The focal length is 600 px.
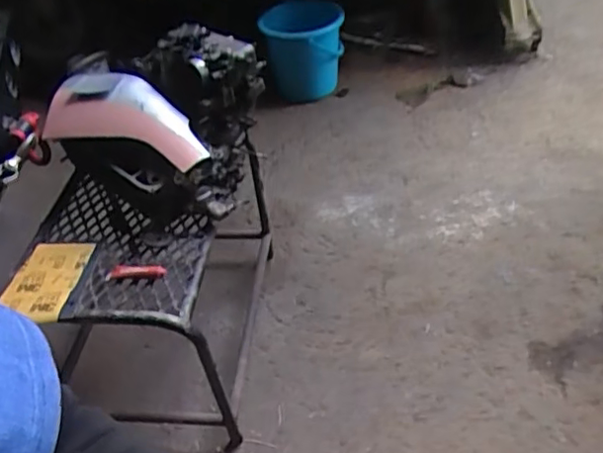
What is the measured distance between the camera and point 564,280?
1.733 meters

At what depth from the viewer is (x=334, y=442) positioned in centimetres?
142.1

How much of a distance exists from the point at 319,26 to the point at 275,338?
138.6cm

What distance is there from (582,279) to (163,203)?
1.214 metres

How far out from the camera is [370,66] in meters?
2.747

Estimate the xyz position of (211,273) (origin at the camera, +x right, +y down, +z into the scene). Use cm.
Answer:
(-28.4, 14.8, 187.6)

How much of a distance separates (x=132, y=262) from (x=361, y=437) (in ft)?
2.208

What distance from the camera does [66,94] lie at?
130.3 cm

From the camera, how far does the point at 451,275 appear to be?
1.748 m

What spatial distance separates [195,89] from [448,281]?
35.72 inches

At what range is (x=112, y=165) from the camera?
125.2 cm

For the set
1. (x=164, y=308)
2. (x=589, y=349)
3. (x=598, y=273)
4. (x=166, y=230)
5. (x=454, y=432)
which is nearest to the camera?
(x=164, y=308)

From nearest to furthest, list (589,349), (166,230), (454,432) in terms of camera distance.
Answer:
(166,230) < (454,432) < (589,349)

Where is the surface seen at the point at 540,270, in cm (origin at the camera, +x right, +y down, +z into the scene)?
(71.1, 13.1, 177.8)

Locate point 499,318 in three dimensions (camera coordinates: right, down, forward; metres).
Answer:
(0.539, 0.251, 1.623)

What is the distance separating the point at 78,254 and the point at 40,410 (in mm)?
1002

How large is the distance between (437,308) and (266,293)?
49.2cm

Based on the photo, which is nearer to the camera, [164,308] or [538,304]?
[164,308]

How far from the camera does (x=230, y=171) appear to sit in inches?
51.30

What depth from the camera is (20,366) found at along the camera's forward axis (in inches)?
11.57

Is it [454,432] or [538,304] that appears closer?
[454,432]

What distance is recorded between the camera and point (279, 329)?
5.413 feet

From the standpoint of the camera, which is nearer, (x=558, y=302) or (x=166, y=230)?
(x=166, y=230)
